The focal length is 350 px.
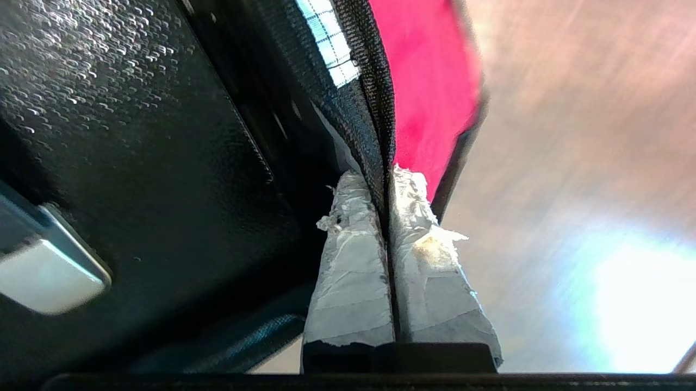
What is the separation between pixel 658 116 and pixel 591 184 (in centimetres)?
8.1

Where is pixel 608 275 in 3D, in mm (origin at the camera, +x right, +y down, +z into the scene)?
(280, 83, 377)

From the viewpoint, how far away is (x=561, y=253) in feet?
1.158

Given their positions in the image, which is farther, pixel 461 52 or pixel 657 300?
pixel 657 300

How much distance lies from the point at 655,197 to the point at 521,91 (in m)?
0.201

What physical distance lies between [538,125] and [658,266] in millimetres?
246

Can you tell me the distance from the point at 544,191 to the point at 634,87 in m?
0.115

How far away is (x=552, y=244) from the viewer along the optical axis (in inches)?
13.63

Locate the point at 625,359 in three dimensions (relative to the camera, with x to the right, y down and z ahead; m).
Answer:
(0.347, 0.203, 0.438)

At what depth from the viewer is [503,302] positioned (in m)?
0.362

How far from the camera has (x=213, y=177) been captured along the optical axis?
23.8cm

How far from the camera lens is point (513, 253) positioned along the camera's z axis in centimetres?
34.2

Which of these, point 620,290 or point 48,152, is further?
point 620,290

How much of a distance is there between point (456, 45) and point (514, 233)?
0.185m

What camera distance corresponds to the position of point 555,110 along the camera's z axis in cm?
29.5

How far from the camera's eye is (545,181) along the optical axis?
31.8 centimetres

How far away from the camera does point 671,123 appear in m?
0.321

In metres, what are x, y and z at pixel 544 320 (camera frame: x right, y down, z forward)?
(0.215, 0.134, 0.384)

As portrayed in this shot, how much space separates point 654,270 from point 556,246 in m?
0.143

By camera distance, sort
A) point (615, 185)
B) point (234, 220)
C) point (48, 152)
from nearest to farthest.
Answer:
1. point (48, 152)
2. point (234, 220)
3. point (615, 185)

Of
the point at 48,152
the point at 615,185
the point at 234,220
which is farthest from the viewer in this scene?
the point at 615,185

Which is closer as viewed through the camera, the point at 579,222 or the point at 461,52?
the point at 461,52

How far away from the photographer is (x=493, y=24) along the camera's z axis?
25.9 centimetres
